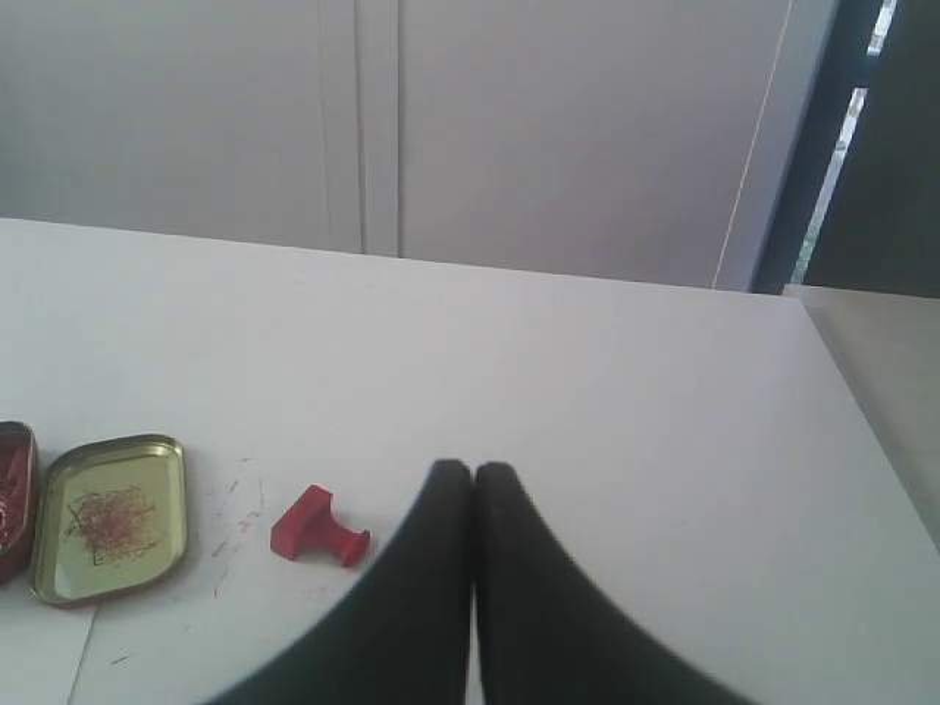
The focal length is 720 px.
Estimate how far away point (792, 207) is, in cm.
103.0
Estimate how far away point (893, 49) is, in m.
0.90
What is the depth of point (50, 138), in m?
1.04
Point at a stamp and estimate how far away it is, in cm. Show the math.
Position in the image: (316, 530)
Edges: (288, 509), (351, 566)
Apparent size = sqrt((351 - 288)^2 + (566 - 509)^2) = 85 px
Actual size ≈ 5.2 cm
Depth = focal length * actual size / apparent size = 720 * 5.2 / 85 = 44.0 cm
